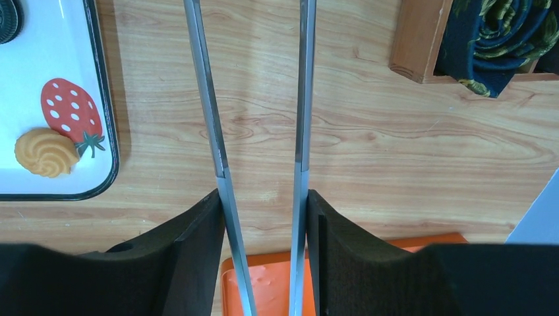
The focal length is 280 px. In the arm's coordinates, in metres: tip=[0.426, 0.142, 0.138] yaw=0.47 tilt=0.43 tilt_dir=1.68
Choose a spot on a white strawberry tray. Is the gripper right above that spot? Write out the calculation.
White strawberry tray: at (55, 97)
Going straight down, the gripper lands at: (250, 121)
Offset right in the image ≈ -0.143 m
Offset up in the image ≈ 0.029 m
Image right, in the arm's axes = (cos(yaw), sin(yaw)) = (cos(0.47), sin(0.47)) = (0.892, 0.453)
Image up, in the arm's axes = (-sin(yaw), cos(yaw)) = (-0.453, 0.892)
Move = offset right × image right + offset up × image up = -0.143 × (0.892, 0.453) + 0.029 × (-0.453, 0.892) = (-0.141, -0.039) m
Target = tip + move = (0.426, 0.142) + (-0.141, -0.039) = (0.285, 0.103) m
Distance to move = √((-0.141)² + (-0.039)²) = 0.146 m
Lined up (within 0.02 m)? 0.146 ≥ 0.02, so no
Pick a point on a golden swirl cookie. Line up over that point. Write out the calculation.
Golden swirl cookie: at (47, 156)
Going straight down, the gripper lands at: (250, 121)
Offset right in the image ≈ -0.159 m
Offset up in the image ≈ -0.015 m
Image right, in the arm's axes = (cos(yaw), sin(yaw)) = (cos(0.47), sin(0.47)) = (0.892, 0.453)
Image up, in the arm's axes = (-sin(yaw), cos(yaw)) = (-0.453, 0.892)
Move = offset right × image right + offset up × image up = -0.159 × (0.892, 0.453) + (-0.015) × (-0.453, 0.892) = (-0.135, -0.085) m
Target = tip + move = (0.426, 0.142) + (-0.135, -0.085) = (0.291, 0.057) m
Distance to move = √((-0.135)² + (-0.085)²) = 0.160 m
Lined up before the move (within 0.02 m)? 0.160 ≥ 0.02, so no
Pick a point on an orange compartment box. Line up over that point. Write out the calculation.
Orange compartment box: at (268, 266)
Going straight down, the gripper lands at: (250, 121)
Offset right in the image ≈ 0.014 m
Offset up in the image ≈ -0.180 m
Image right, in the arm's axes = (cos(yaw), sin(yaw)) = (cos(0.47), sin(0.47)) = (0.892, 0.453)
Image up, in the arm's axes = (-sin(yaw), cos(yaw)) = (-0.453, 0.892)
Move = offset right × image right + offset up × image up = 0.014 × (0.892, 0.453) + (-0.180) × (-0.453, 0.892) = (0.094, -0.154) m
Target = tip + move = (0.426, 0.142) + (0.094, -0.154) = (0.520, -0.012) m
Distance to move = √(0.094² + (-0.154)²) = 0.180 m
Lined up before the move (within 0.02 m)? 0.180 ≥ 0.02, so no
